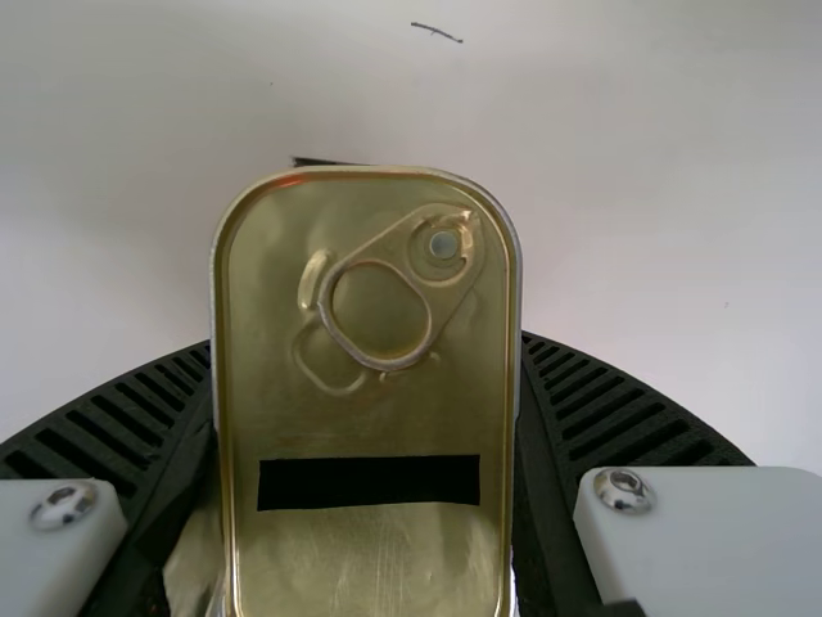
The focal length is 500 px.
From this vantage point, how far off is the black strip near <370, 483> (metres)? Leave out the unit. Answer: 0.093
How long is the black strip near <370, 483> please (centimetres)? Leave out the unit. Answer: 4.1
